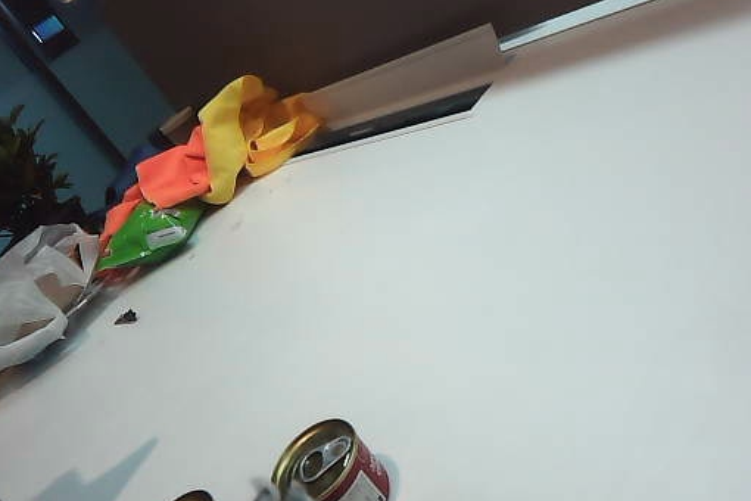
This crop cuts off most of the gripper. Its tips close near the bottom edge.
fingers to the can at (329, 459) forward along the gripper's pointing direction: 17.5 cm
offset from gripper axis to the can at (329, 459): 0.5 cm left / 20.3 cm down
